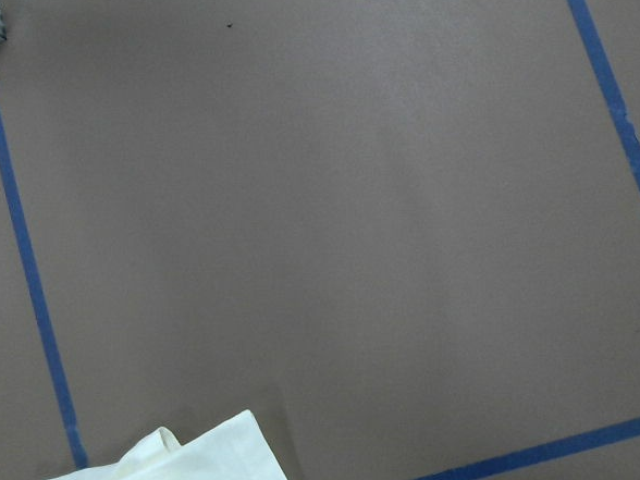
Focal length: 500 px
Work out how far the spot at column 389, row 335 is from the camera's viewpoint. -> 315 millimetres.
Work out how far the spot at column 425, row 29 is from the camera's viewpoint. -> 326 millimetres.
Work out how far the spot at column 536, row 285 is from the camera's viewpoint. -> 305 millimetres.
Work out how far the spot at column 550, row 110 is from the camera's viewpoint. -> 311 millimetres.
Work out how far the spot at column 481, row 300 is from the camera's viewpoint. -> 309 millimetres.
